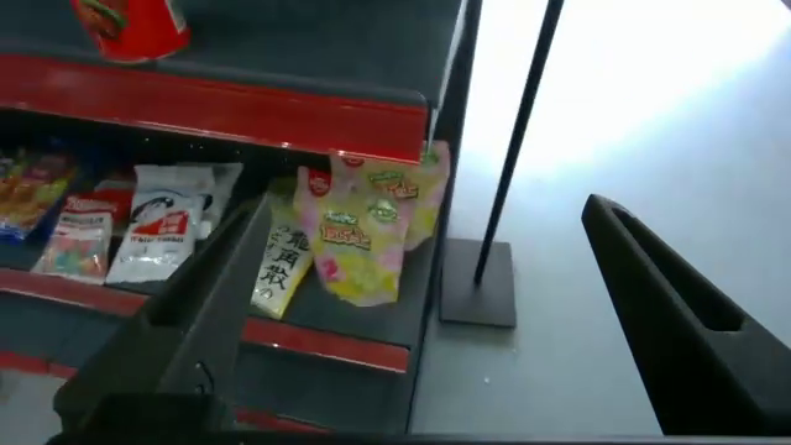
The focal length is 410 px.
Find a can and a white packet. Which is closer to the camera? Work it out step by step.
Can: pixel (139, 30), depth ≈ 27.8 cm
White packet: pixel (157, 246), depth ≈ 67.3 cm
Compare the depths: 27.8 < 67.3
Closer to the camera: can
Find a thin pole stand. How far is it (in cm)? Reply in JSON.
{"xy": [476, 303], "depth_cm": 115.0}
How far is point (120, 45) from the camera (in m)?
0.281
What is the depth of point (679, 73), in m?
1.868
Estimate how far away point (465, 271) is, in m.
1.200
